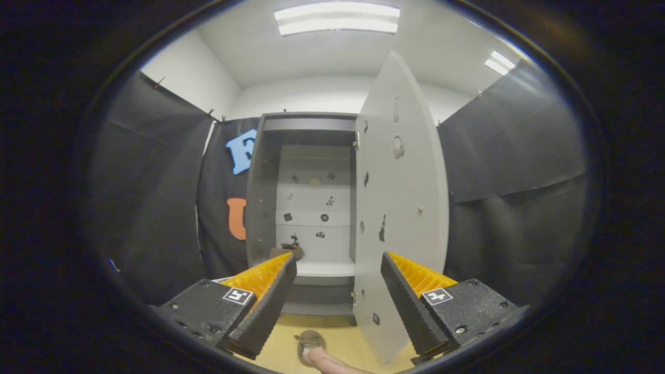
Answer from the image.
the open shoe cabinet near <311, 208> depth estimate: 80 centimetres
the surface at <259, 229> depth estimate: 56 centimetres
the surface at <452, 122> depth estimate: 97 centimetres
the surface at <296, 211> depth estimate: 79 centimetres
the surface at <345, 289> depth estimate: 68 centimetres
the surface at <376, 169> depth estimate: 37 centimetres
